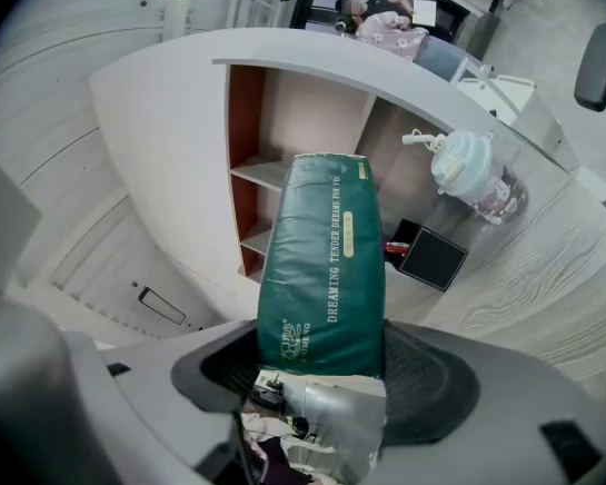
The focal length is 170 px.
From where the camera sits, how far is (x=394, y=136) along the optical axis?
1.055ft

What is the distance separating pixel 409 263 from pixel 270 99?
495mm

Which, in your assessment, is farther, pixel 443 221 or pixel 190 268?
pixel 190 268

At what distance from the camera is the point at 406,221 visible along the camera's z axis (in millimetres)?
302

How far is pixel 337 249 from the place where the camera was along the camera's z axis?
8.9 centimetres

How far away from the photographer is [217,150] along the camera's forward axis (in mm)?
536

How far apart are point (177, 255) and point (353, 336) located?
218.8 cm

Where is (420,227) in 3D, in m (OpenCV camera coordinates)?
(0.191, -0.025, 0.235)

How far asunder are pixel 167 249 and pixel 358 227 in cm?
235.4

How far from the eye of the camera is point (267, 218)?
0.689 m

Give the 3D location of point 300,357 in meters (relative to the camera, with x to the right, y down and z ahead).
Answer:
(-0.002, 0.054, 0.071)

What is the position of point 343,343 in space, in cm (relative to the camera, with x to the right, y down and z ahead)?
(1.8, 4.7, 7.1)

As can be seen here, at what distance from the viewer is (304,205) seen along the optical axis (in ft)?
0.336

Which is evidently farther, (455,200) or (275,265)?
(455,200)

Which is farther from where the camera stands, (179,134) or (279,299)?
(179,134)

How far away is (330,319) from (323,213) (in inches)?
2.34

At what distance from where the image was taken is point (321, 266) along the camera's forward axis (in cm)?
8.7

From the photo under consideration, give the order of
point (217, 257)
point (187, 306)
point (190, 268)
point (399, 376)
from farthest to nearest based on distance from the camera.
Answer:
point (187, 306) → point (190, 268) → point (217, 257) → point (399, 376)

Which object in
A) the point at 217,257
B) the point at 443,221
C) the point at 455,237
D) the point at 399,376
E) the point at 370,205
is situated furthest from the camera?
the point at 217,257

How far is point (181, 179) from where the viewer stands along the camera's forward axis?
72.6 cm

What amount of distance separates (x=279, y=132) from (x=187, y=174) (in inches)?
21.45

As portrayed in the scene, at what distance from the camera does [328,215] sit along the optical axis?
0.321 ft

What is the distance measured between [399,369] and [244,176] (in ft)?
1.487
